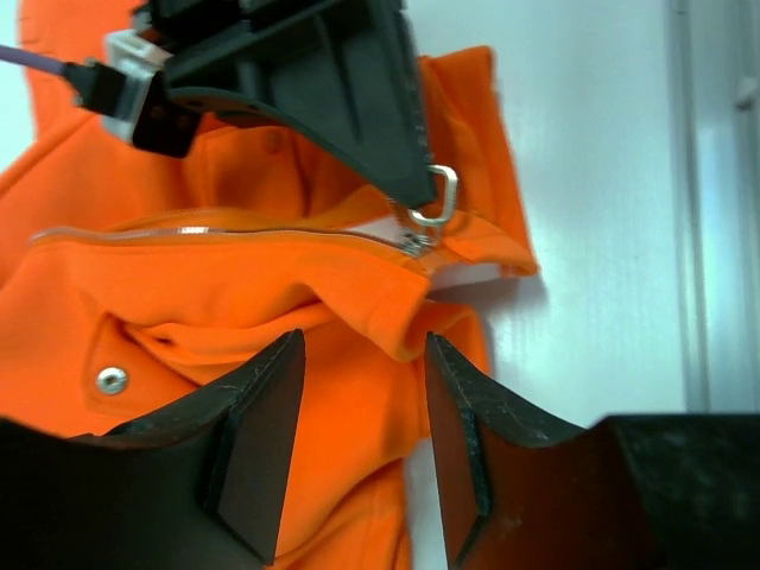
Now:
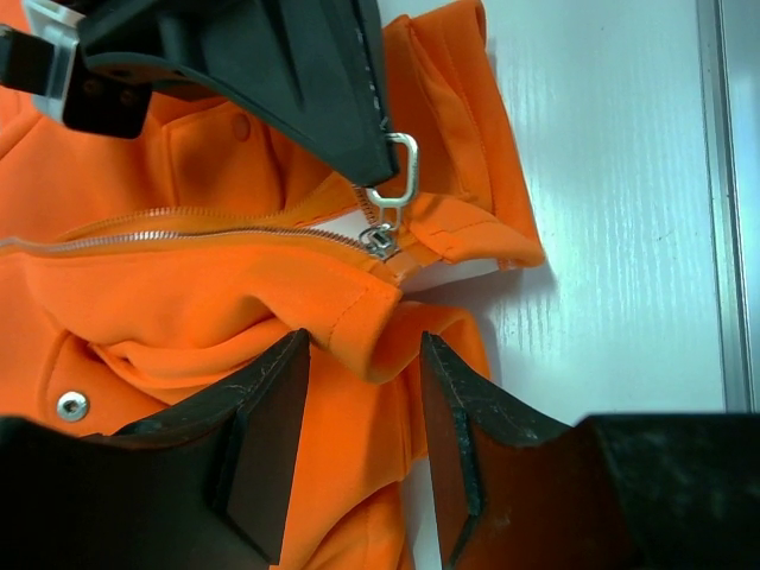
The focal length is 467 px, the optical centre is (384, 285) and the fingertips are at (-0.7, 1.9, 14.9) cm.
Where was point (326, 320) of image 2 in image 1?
[365, 305]
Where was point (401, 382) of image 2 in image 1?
[412, 371]
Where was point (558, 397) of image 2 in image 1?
[546, 392]
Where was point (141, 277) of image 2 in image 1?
[189, 265]
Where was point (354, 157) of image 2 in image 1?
[402, 183]
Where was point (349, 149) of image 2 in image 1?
[399, 177]
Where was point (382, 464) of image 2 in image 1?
[392, 439]
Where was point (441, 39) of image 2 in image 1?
[457, 79]
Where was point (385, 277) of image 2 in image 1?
[417, 270]
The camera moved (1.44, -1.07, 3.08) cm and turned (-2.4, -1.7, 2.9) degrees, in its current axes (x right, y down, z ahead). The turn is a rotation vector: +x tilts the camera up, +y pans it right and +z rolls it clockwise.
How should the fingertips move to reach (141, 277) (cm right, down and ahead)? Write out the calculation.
Match in image 1: (189, 265)
Lens distortion: small
Corrected for the turn = (189, 265) rotated by (2.4, 1.7, -2.9) degrees = (203, 255)
Disparity in x = 203 - 141 = 62 px
Pixels from centre = 203 - 384 = -181 px
Depth = (focal length × move right - pixels from centre × move ahead) / disparity = (467 × 1.44 - (-181) × 3.08) / 62 = (672.48 - (-557.48)) / 62 = 1229.96 / 62 = 19.8 cm
Right of the camera = (x - centre x) × depth / focal length = (141 - 384) × 19.8 / 467 = -10.3 cm
Down from the camera = (y - centre y) × depth / focal length = (277 - 285) × 19.8 / 467 = -0.3 cm
Offset = (right, down, depth) - fingertips = (-10.3, -0.3, 19.8) - (-0.7, 1.9, 14.9) = (-9.6, -2.2, 4.9) cm
Between the fingers? no
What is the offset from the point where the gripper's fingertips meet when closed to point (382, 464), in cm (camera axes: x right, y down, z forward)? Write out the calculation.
Match in image 1: (392, 439)
Lens distortion: small
Corrected for the turn = (392, 439) rotated by (2.4, 1.7, -2.9) degrees = (413, 417)
Disparity in y = 417 - 464 = -47 px
Pixels from centre = 417 - 285 = 132 px
Depth = (focal length × move down - pixels from centre × move ahead) / disparity = (467 × (-1.07) - 132 × 3.08) / (-47) = (-499.69 - 406.56) / (-47) = -906.25 / (-47) = 19.3 cm
Right of the camera = (x - centre x) × depth / focal length = (382 - 384) × 19.3 / 467 = -0.1 cm
Down from the camera = (y - centre y) × depth / focal length = (464 - 285) × 19.3 / 467 = 7.4 cm
Offset = (right, down, depth) - fingertips = (-0.1, 7.4, 19.3) - (-0.7, 1.9, 14.9) = (0.6, 5.5, 4.4) cm
Between the fingers? no
